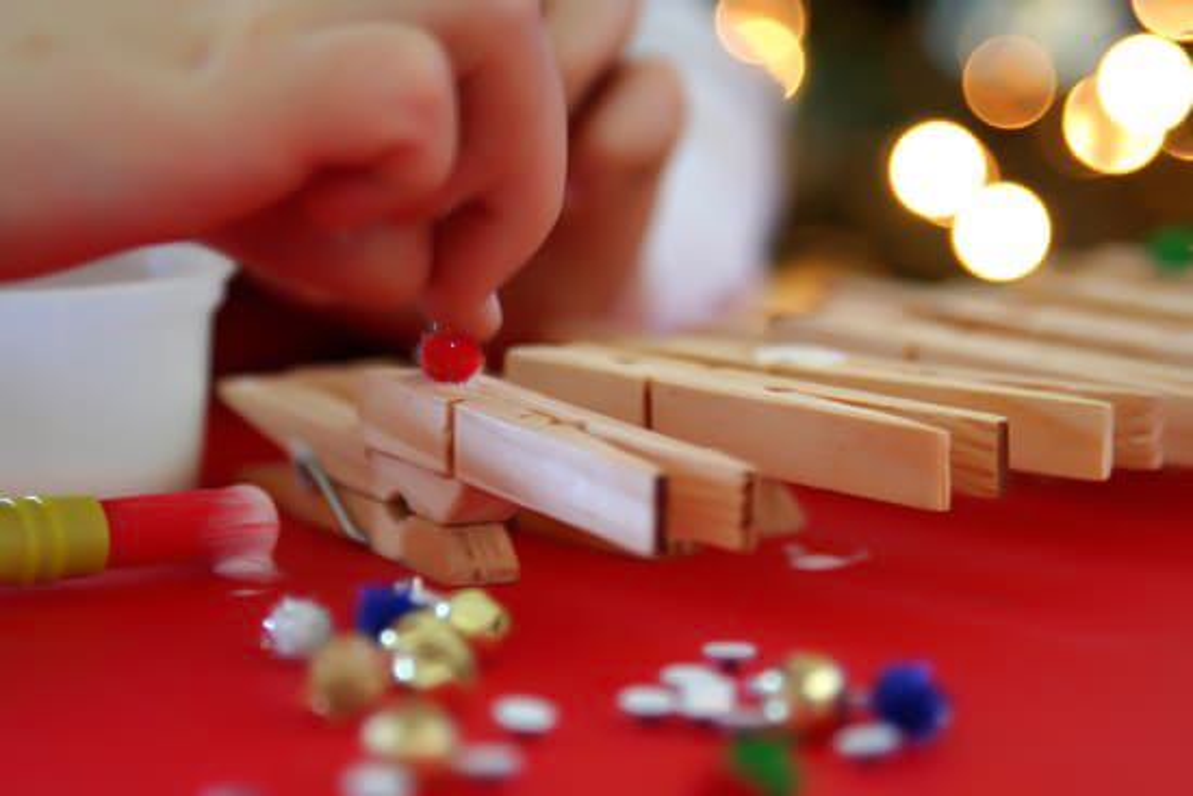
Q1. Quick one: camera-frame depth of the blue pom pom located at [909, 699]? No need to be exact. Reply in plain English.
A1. That's 271 mm.

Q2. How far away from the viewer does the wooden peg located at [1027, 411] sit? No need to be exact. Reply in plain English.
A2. 323 mm or so.

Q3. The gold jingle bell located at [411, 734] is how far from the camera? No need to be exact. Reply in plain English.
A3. The camera is 262 mm from the gold jingle bell located at [411, 734].

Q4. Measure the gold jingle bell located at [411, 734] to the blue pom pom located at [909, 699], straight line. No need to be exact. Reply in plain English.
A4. It's about 52 mm.

